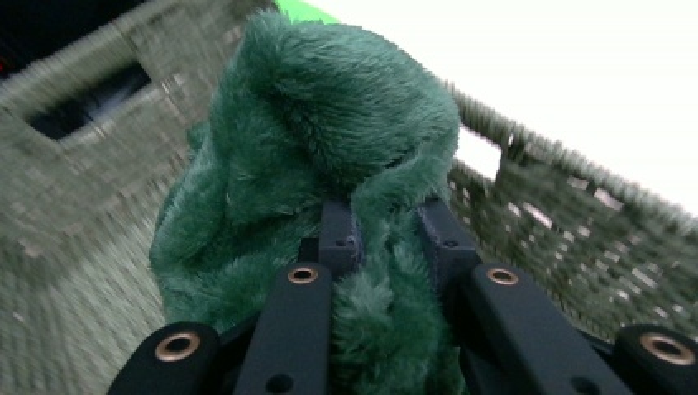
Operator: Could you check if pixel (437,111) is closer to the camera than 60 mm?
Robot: nope
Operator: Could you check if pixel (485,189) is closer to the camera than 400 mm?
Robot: yep
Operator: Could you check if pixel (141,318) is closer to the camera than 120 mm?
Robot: nope
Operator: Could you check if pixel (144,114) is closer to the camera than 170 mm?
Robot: nope
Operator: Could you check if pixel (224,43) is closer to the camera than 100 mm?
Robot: nope
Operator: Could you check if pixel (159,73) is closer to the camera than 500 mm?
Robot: yep
